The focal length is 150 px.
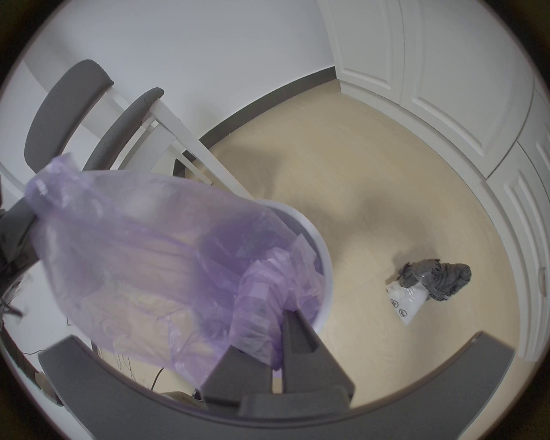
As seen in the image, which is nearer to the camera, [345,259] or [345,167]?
[345,259]

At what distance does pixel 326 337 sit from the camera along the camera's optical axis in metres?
0.298

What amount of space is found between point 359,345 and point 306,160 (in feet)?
1.970

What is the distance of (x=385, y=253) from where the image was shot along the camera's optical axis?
0.323m

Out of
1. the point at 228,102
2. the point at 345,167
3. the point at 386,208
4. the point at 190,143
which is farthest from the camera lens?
the point at 228,102

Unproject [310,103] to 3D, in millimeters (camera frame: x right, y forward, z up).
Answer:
(197, 678, 651)

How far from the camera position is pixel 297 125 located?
0.633 metres

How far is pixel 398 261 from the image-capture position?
0.991 feet

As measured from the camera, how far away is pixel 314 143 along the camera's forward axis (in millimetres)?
547

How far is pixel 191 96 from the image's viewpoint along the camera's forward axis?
569 millimetres

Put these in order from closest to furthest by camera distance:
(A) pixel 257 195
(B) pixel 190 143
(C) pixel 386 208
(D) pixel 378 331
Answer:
(B) pixel 190 143 → (D) pixel 378 331 → (C) pixel 386 208 → (A) pixel 257 195

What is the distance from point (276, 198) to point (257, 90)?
69.5 cm

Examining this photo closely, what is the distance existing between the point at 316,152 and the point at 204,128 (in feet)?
2.248

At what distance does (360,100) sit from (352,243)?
28.67 inches

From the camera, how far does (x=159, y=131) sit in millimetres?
180

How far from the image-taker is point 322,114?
1.986 feet

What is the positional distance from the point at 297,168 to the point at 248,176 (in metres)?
0.211

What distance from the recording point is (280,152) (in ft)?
1.956

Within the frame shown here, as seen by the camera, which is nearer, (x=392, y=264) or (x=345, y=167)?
(x=392, y=264)

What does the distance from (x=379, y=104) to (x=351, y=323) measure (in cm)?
83.3

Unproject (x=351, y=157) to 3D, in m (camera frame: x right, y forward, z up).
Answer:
(0.270, 0.462, 0.220)

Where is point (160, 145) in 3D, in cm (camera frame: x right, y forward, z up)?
(-19.1, 19.3, 12.5)
